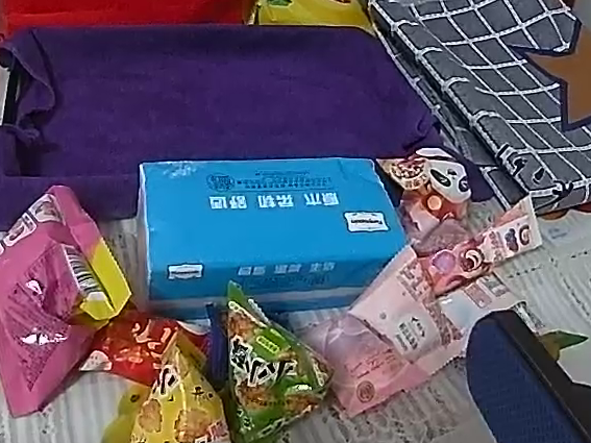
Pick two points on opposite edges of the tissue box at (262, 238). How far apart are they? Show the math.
Real span ≈ 15.2 cm
Edges: (145, 241), (403, 236)
Apparent span = √((403 - 145)² + (241 - 236)²) = 258 px
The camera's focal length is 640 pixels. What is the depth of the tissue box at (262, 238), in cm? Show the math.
Depth = focal length · real span / apparent span = 640 · 15.2 / 258 = 37.7 cm
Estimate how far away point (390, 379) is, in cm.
32.7
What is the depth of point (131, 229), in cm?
43.0
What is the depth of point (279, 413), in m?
0.293
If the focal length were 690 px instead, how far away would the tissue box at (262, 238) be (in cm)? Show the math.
Depth = focal length · real span / apparent span = 690 · 15.2 / 258 = 40.7 cm
